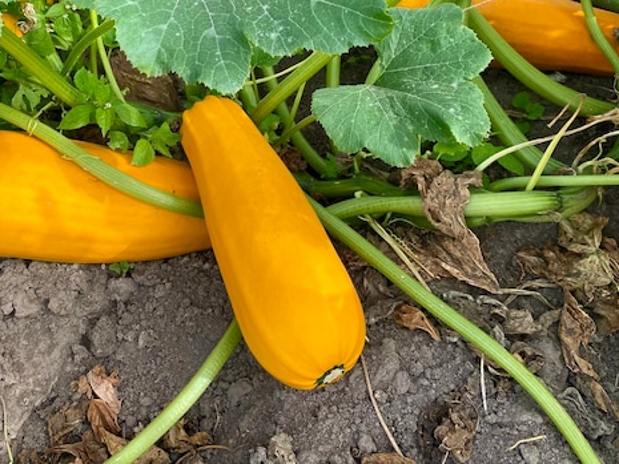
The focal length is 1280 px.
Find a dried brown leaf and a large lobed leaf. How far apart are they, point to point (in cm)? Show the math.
Dried brown leaf: at (450, 225), depth ≈ 104.0 cm
Large lobed leaf: at (412, 91), depth ≈ 96.7 cm
Difference in the image plane ≈ 11.2 cm
Depth difference = 104.0 - 96.7 = 7.3 cm
Distance = √(difference in the image plane² + depth difference²) = √(11.2² + 7.3²) = 13.4 cm
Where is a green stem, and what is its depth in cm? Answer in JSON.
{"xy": [69, 150], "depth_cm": 105.8}
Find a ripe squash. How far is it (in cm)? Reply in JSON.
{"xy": [272, 250], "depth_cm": 99.8}
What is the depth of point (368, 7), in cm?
85.5
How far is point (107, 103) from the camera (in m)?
1.06
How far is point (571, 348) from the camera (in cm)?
104.8
